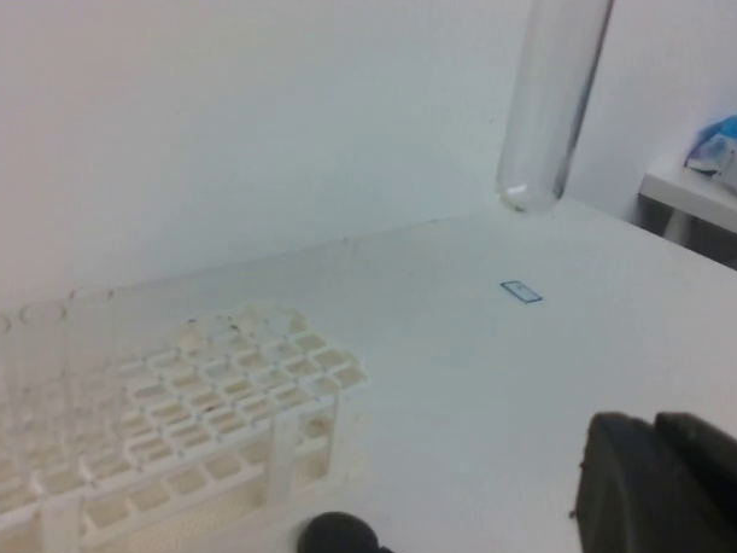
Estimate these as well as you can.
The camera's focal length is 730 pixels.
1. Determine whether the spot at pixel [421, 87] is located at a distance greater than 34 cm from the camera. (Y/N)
Y
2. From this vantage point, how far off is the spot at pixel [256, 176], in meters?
0.658 m
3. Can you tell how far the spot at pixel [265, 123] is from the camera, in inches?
25.2 in
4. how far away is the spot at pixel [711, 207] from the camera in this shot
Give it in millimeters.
1006 mm
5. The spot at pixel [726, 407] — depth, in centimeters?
57.3 cm
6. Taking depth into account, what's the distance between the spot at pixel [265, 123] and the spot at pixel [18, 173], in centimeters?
20.3 cm
